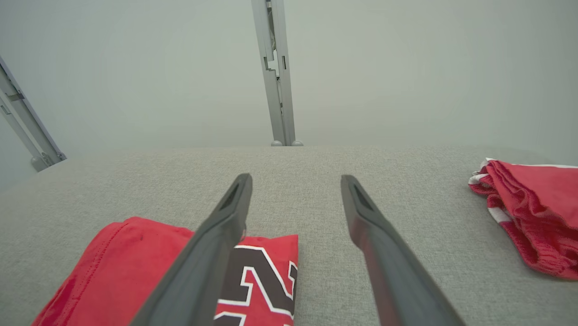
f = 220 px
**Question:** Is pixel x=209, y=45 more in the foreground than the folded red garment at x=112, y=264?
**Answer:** no

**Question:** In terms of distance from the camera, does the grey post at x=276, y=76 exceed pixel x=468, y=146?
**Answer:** yes

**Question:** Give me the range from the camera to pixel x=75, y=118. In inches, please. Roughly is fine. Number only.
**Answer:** 33

